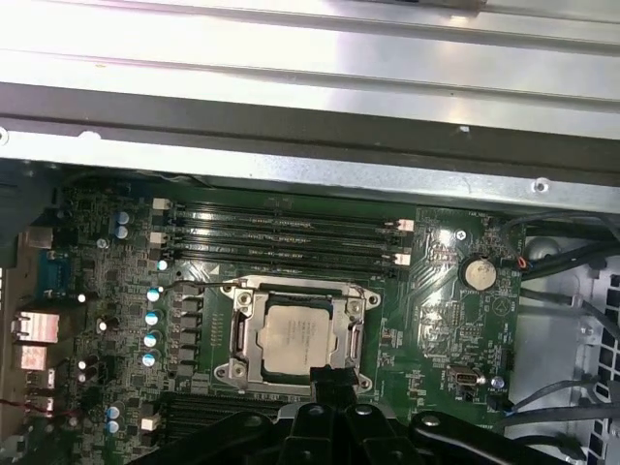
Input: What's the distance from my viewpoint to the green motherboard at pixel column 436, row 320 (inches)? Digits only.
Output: 10.0
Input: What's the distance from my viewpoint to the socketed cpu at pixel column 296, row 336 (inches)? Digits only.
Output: 9.6
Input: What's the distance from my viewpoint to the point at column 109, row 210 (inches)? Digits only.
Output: 9.8
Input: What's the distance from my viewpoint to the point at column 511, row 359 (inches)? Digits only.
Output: 9.9
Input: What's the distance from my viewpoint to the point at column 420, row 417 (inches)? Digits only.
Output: 4.3
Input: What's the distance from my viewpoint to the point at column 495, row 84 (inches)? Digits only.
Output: 10.7
